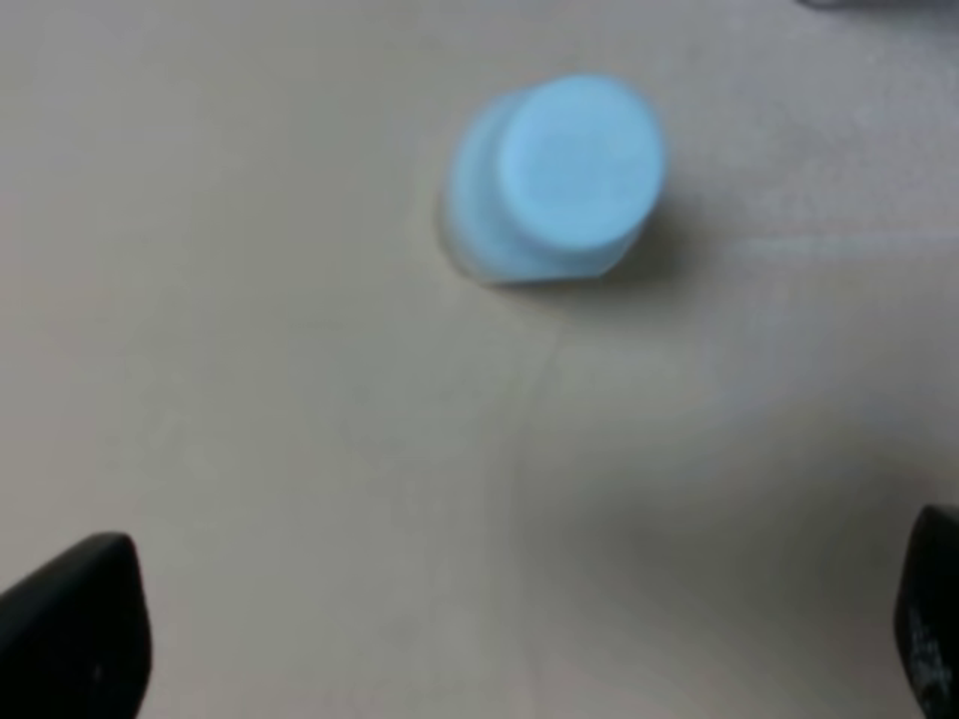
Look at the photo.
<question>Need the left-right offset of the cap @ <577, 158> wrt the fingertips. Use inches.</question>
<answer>right by 0.6 in</answer>
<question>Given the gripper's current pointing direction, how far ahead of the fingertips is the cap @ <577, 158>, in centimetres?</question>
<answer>roughly 9.1 cm</answer>
